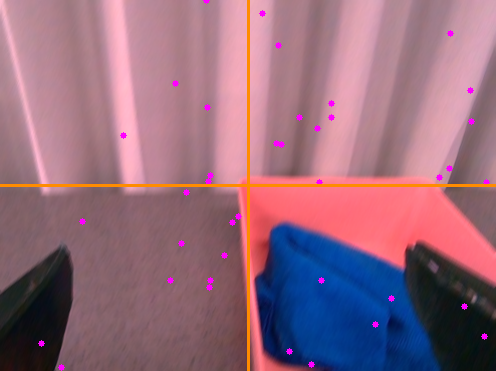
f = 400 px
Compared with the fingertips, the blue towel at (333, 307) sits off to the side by 12.4 cm right.
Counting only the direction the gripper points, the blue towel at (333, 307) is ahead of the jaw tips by 19.1 cm.
